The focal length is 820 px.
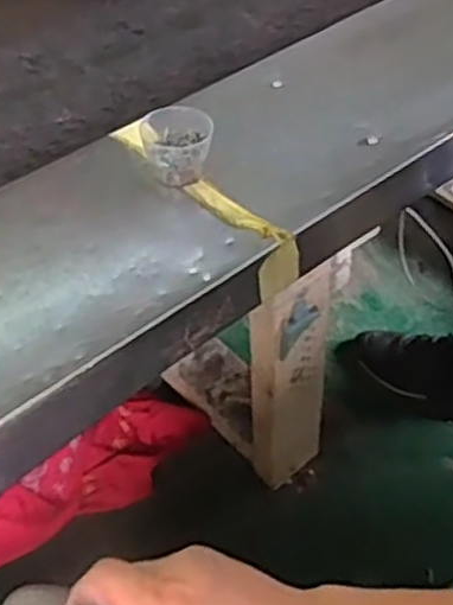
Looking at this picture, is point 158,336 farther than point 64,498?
No

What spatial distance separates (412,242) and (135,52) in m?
0.816

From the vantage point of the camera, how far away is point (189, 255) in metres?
0.667

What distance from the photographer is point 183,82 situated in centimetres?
92.7

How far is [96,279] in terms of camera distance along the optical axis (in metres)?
0.648

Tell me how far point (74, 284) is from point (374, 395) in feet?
2.844

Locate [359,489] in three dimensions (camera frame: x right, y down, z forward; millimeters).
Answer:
(208, 288, 1323)

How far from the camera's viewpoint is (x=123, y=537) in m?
1.304

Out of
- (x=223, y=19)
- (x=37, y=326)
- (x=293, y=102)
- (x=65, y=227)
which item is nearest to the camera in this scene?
(x=37, y=326)

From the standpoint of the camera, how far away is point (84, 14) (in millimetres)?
1023

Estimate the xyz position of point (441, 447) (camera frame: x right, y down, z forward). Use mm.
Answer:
(344, 229, 1350)

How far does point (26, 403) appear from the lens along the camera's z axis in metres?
0.577

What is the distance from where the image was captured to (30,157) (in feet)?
2.750

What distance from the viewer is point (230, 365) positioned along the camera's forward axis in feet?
4.420

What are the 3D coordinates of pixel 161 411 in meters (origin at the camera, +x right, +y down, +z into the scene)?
(-0.103, 0.170, 1.332)

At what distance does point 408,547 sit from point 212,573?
912mm

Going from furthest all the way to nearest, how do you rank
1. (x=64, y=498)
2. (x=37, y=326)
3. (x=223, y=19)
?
(x=64, y=498) → (x=223, y=19) → (x=37, y=326)

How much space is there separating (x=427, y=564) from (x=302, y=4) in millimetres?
826

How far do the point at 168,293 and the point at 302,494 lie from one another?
75.5 cm

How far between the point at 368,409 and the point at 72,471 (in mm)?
491

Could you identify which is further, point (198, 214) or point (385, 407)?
point (385, 407)

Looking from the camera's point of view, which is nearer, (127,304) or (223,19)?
(127,304)

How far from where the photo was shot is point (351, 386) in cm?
142.3
